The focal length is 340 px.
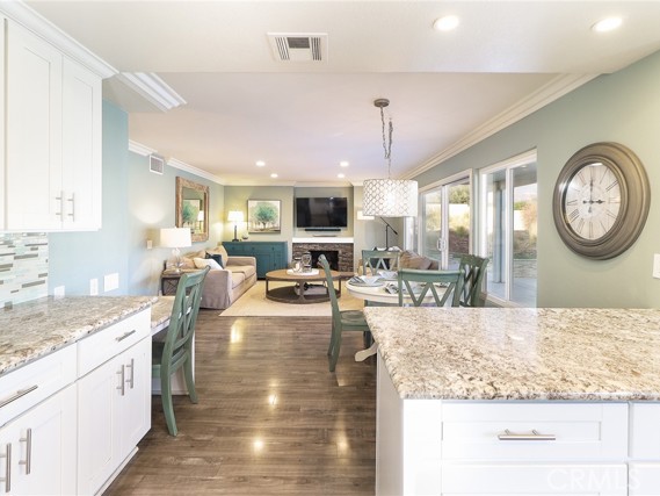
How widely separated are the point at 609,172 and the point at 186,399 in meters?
3.29

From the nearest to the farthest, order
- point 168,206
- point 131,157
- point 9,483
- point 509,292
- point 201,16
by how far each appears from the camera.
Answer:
point 9,483 < point 201,16 < point 509,292 < point 131,157 < point 168,206

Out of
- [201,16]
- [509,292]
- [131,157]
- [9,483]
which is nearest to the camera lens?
[9,483]

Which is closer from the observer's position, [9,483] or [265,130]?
[9,483]

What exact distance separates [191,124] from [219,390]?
9.27 ft

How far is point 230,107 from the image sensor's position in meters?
3.21

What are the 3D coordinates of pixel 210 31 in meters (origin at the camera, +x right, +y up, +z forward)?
(-0.57, 1.02, 1.59)

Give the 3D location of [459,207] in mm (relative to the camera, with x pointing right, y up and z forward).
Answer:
(1846, 578, 4863)

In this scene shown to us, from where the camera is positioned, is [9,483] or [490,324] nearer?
[9,483]

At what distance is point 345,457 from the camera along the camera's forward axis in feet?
6.48

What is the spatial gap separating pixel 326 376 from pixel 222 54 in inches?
100

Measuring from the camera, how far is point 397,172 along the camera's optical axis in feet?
23.4

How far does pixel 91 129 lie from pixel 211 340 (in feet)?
8.73

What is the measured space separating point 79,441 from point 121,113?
238 centimetres

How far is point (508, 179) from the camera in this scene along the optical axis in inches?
137

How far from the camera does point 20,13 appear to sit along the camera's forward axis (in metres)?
1.44

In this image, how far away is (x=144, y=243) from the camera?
16.8ft

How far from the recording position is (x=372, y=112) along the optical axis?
131 inches

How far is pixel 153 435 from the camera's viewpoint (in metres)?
2.15

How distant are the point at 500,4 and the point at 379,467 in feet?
6.60

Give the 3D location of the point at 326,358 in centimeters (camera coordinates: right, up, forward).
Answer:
(-4, -112, 344)

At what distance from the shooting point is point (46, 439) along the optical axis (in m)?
1.23

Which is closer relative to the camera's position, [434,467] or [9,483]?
[434,467]
